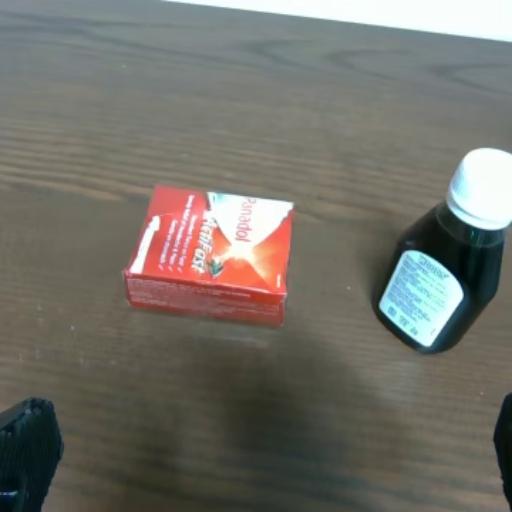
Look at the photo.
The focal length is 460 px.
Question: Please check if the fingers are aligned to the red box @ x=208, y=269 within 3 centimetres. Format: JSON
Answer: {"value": false}

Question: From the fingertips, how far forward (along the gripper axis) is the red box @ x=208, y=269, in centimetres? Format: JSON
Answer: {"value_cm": 14.4}

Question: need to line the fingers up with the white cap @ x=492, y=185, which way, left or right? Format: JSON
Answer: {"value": "right"}

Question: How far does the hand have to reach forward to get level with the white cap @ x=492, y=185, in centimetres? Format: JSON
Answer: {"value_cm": 10.6}

